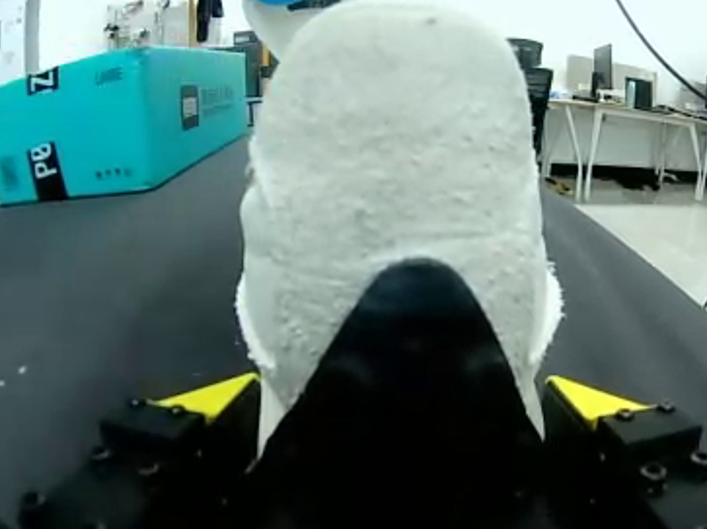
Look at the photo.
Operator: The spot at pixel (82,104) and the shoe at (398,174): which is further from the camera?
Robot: the spot at pixel (82,104)
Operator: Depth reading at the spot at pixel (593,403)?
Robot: ~8.2 centimetres
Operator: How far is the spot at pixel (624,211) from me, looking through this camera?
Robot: ~250.2 centimetres
